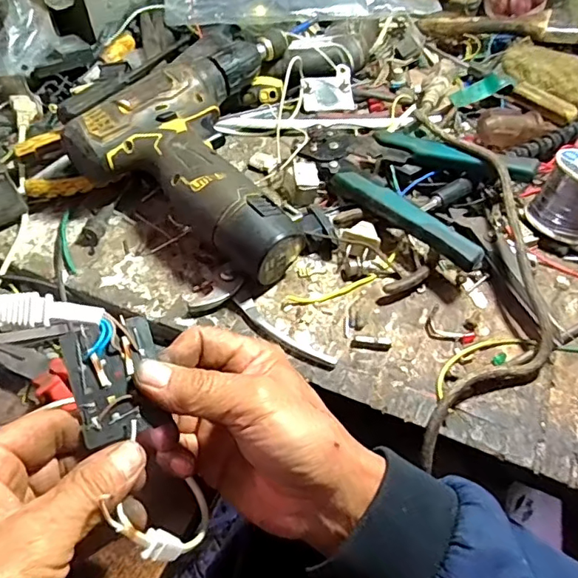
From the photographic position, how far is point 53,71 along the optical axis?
51.4cm

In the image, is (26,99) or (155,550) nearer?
(155,550)

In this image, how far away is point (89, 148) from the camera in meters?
0.367

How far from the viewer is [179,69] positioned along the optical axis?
408 millimetres

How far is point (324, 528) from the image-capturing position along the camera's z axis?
272 millimetres

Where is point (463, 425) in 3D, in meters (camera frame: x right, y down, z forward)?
(0.103, 0.081, 0.313)

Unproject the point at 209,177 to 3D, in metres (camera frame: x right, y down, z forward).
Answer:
(-0.054, -0.075, 0.349)

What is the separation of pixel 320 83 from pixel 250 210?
0.214 meters

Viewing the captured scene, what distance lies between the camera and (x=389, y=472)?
0.897 ft

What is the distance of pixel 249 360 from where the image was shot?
0.294 meters

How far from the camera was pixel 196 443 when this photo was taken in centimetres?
30.7

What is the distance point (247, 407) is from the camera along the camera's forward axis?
0.256m

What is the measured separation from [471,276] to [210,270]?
18.8cm

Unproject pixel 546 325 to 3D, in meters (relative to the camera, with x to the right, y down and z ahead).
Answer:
(0.160, 0.023, 0.330)

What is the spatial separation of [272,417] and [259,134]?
0.301m

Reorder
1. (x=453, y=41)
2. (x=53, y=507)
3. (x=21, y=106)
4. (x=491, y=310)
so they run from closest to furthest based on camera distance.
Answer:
(x=53, y=507)
(x=491, y=310)
(x=21, y=106)
(x=453, y=41)

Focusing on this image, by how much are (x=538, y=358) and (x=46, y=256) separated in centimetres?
34.8

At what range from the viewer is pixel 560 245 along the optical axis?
15.43 inches

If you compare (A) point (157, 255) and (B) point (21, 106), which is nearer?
(A) point (157, 255)

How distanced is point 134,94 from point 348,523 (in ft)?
1.080

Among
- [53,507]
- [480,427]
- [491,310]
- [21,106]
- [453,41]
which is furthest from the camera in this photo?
[453,41]

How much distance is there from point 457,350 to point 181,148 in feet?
0.775

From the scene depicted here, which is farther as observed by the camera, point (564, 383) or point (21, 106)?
point (21, 106)
